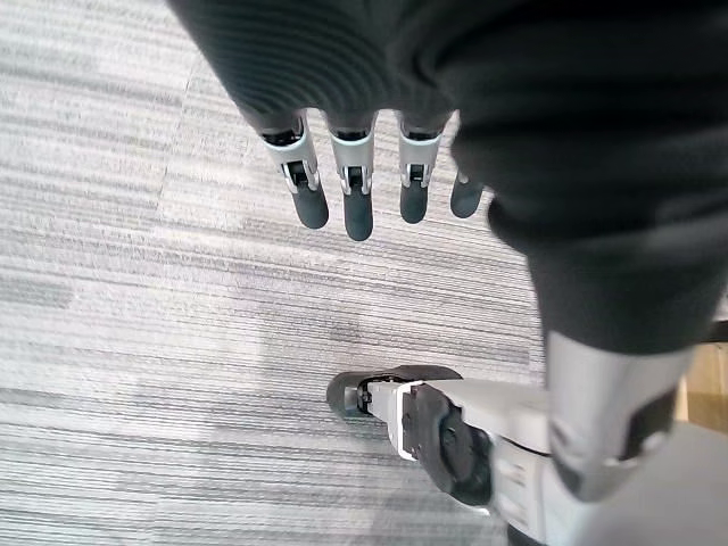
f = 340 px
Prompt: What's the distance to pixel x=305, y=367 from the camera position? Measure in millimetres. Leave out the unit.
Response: 462

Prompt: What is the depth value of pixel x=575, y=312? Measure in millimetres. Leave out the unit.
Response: 67

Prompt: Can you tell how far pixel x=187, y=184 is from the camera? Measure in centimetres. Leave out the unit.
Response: 47.0

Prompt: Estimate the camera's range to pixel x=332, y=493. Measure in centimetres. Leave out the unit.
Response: 44.2

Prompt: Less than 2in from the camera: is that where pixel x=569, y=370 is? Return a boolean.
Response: False

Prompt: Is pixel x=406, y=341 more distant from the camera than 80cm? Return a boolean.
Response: False

